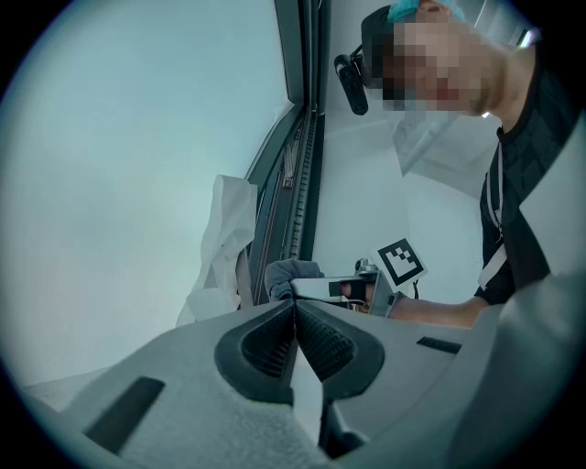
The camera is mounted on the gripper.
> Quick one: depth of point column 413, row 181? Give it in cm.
32.4 cm
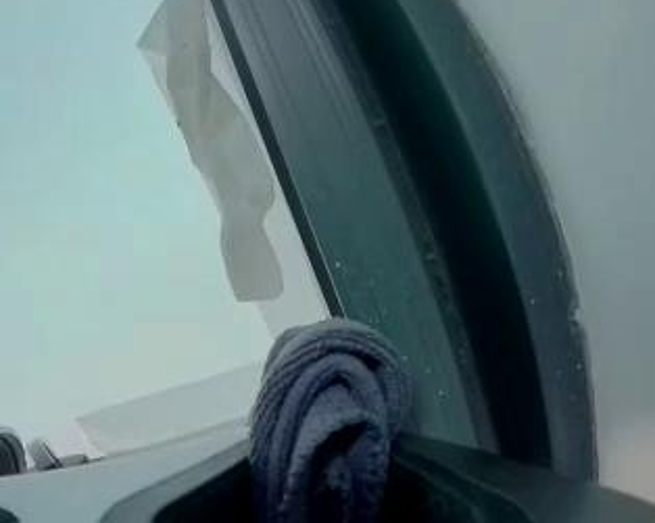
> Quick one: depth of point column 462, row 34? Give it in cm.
7.5 cm
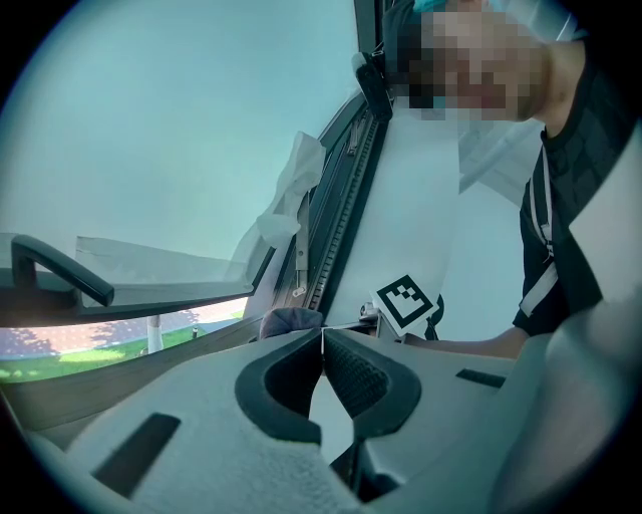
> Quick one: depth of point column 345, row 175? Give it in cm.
35.7 cm
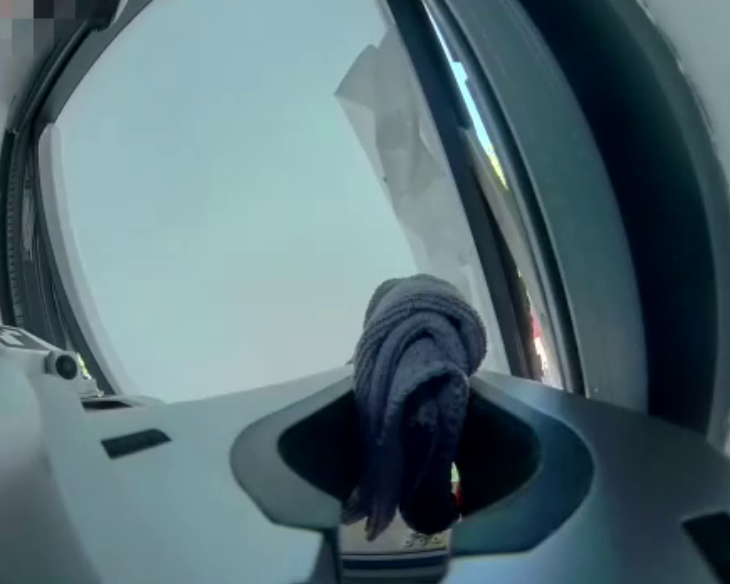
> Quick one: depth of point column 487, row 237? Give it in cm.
19.0 cm
